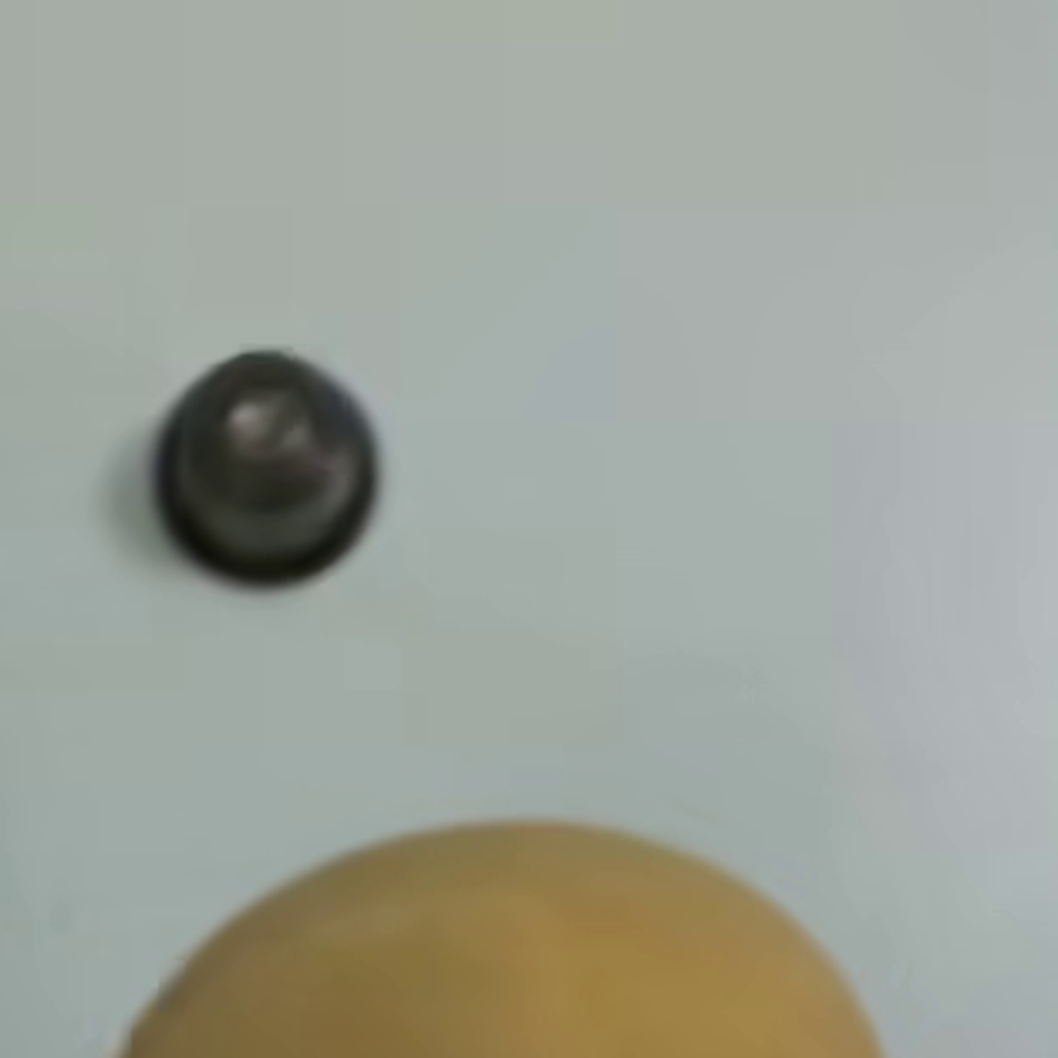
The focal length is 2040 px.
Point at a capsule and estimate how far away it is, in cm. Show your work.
Position in the image: (267, 466)
Endpoints: (185, 552), (344, 392)
Size in the image = √((344 - 185)² + (552 - 392)²) = 226 px
Physical size ≈ 3.6 cm
Depth = focal length · physical size / size in the image = 2040 · 3.6 / 226 = 32.5 cm
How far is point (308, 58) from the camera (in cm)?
34.2
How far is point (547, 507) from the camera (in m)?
0.334
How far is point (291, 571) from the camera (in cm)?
32.7
